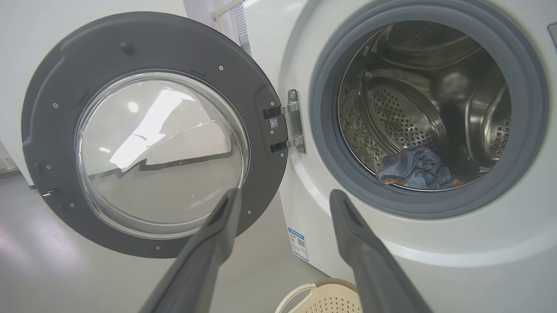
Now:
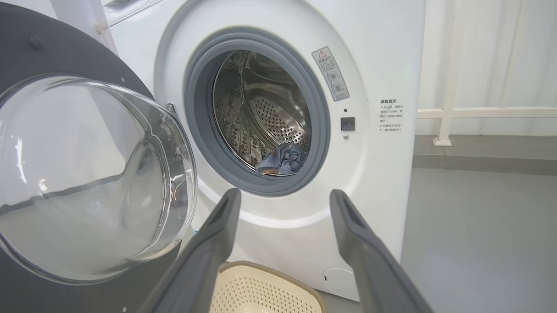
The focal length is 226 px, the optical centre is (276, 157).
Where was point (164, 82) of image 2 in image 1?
[291, 65]
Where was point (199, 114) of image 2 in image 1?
[324, 103]
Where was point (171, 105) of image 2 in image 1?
[295, 91]
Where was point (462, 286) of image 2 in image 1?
out of view
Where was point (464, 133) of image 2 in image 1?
out of view
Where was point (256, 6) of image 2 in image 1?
out of view
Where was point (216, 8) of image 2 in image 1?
out of view
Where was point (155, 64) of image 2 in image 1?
[288, 41]
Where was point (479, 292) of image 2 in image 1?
out of view
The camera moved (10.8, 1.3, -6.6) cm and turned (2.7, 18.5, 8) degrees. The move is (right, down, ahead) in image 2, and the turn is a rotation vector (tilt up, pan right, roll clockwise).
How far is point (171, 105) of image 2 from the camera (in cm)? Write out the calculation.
Match in image 1: (295, 91)
Lens distortion: small
Without the rotation = (295, 91) rotated by (-2.7, -18.5, -8) degrees = (212, 104)
Disparity in x = 212 - 171 = 41 px
Pixels from centre = 212 - 276 = -64 px
Depth = (focal length * move right - pixels from centre * move ahead) / disparity = (226 * 10.8 - (-64) * (-6.6)) / 41 = (2440.8 - 422.4) / 41 = 2018.4 / 41 = 49.2 cm
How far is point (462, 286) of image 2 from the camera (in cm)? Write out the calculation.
Match in image 1: out of view, so can't triangulate
Depth: about 50.3 cm
